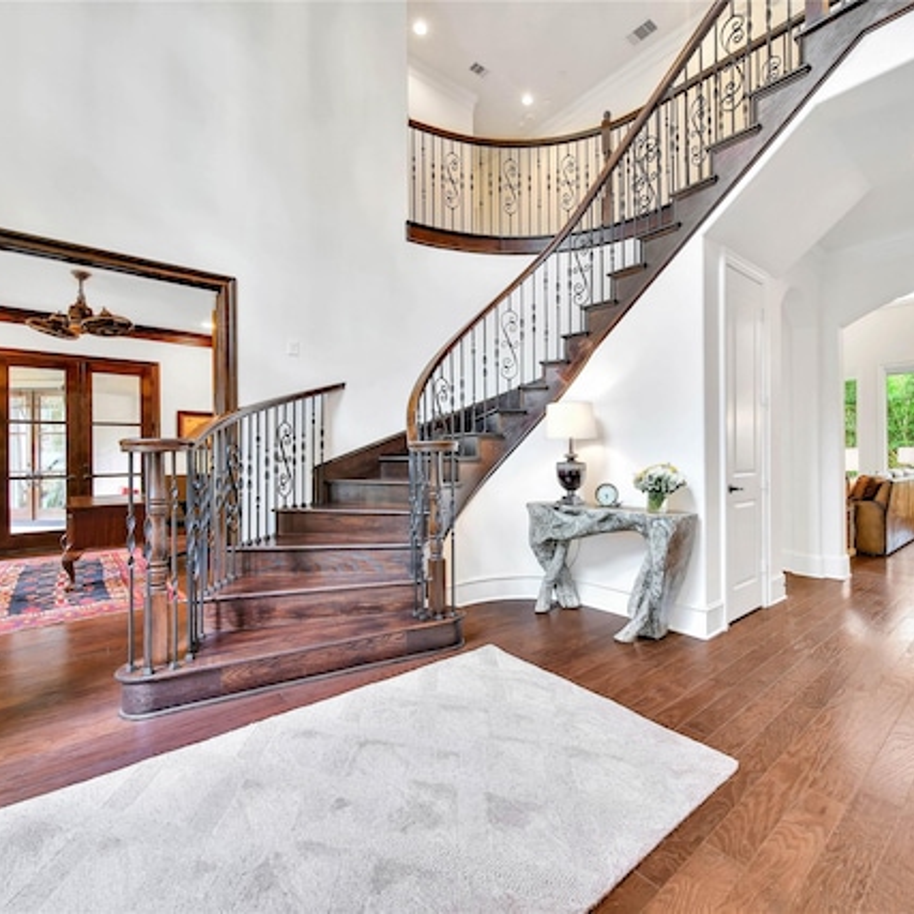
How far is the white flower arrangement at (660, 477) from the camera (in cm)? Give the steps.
Edges: (633, 480), (686, 480)
Actual span ~ 31.6 cm
Span in the image = 686 - 633 = 53 px
Focal length ~ 530 px
Distance = focal length * actual span / span in the image = 530 * 31.6 / 53 = 316.0 cm
